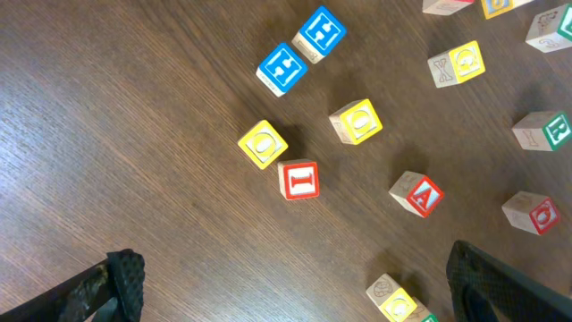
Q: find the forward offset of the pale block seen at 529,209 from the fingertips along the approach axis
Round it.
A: 0.18 meters
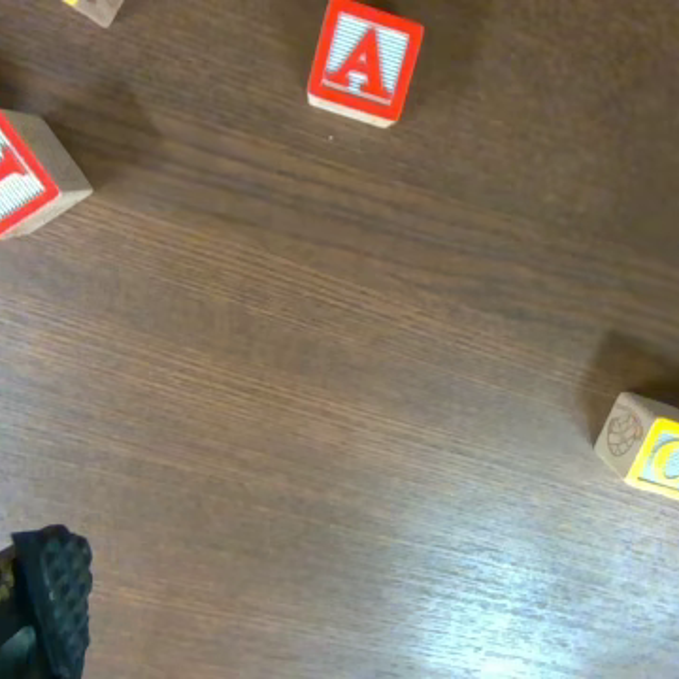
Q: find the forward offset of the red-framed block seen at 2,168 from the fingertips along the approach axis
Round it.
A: 0.12 meters
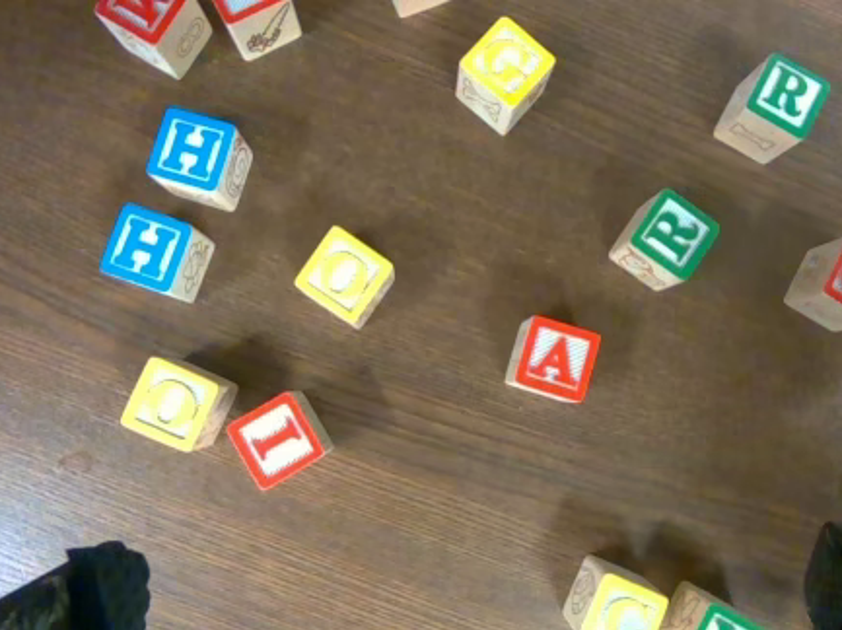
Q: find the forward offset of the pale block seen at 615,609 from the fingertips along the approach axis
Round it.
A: 0.12 meters
